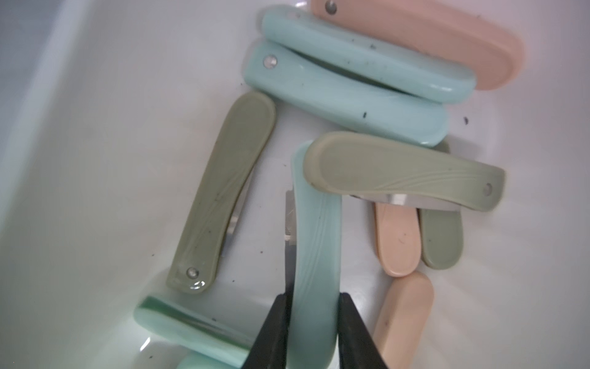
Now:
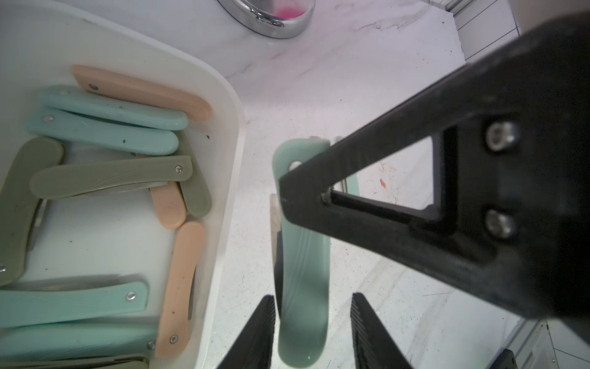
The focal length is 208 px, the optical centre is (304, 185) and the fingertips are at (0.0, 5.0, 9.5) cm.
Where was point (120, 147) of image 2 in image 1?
[355, 124]
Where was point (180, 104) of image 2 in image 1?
[473, 48]
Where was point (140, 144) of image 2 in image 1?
[389, 125]
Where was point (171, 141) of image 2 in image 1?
[441, 126]
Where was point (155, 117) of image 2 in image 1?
[428, 74]
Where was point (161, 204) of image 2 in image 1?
[389, 232]
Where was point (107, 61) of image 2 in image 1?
out of view
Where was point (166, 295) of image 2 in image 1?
out of view
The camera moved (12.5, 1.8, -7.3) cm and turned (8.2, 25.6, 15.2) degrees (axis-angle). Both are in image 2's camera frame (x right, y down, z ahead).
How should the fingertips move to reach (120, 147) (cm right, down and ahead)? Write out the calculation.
Match in image 1: (355, 124)
Lens distortion: small
Without the rotation = (355, 124) rotated by (-8.2, -25.6, -15.2) degrees = (248, 156)
Shift in x = 248 - 120 = 128 px
Pixels from centre = 248 - 304 = -56 px
Depth = (focal length × move right - pixels from centre × move ahead) / shift = (208 × 12.5 - (-56) × (-7.3)) / 128 = (2600 - 408.8) / 128 = 2191.2 / 128 = 17.1 cm
Right of the camera ≈ -15.3 cm
Down from the camera ≈ -2.9 cm
Offset = (right, down, depth) - fingertips = (-15.3, -2.9, 17.1) - (0.0, 5.0, 9.5) = (-15.3, -7.9, 7.6) cm
Between the fingers? no
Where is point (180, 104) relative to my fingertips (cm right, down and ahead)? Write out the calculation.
Match in image 1: (473, 48)
Lens distortion: small
Without the rotation = (473, 48) rotated by (-8.2, -25.6, -15.2) degrees = (322, 87)
Shift in x = 322 - 180 = 142 px
Pixels from centre = 322 - 304 = 18 px
Depth = (focal length × move right - pixels from centre × move ahead) / shift = (208 × 12.5 - 18 × (-7.3)) / 142 = (2600 - (-131.4)) / 142 = 2731.4 / 142 = 19.2 cm
Right of the camera ≈ -11.6 cm
Down from the camera ≈ -7.0 cm
Offset = (right, down, depth) - fingertips = (-11.6, -7.0, 19.2) - (0.0, 5.0, 9.5) = (-11.6, -12.0, 9.7) cm
Between the fingers? no
